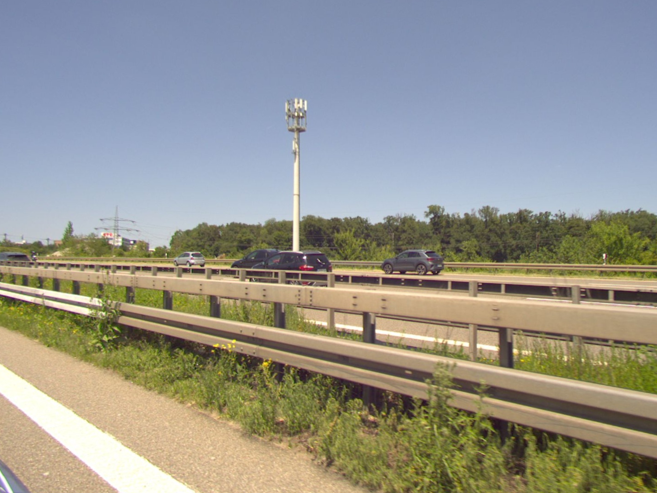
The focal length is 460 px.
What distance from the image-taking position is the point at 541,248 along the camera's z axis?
108ft

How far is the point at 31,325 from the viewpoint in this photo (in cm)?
974

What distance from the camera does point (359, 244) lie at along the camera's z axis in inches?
1742

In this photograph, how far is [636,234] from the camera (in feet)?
84.9

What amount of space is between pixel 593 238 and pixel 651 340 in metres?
32.3

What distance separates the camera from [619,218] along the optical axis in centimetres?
2616

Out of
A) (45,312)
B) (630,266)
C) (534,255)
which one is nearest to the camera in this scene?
(45,312)

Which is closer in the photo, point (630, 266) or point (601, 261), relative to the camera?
point (630, 266)

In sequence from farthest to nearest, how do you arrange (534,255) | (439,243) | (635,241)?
(439,243), (534,255), (635,241)

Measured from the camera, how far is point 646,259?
24938mm

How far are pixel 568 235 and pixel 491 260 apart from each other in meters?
5.38

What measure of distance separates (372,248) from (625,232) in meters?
21.2

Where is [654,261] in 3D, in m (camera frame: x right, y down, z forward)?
(18.49, 0.82, 24.68)

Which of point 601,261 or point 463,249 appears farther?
point 463,249

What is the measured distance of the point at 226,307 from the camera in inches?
367

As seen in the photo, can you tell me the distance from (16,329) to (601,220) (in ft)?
107

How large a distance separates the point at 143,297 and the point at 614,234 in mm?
27207

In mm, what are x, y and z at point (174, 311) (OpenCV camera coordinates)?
(-3292, 1354, 10212)

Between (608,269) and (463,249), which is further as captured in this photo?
(463,249)

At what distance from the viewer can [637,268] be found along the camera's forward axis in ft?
72.6

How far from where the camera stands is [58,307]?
9067 millimetres

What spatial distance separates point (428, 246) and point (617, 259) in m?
13.6

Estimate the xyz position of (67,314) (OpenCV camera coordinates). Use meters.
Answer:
(-5.28, 1.35, 9.77)
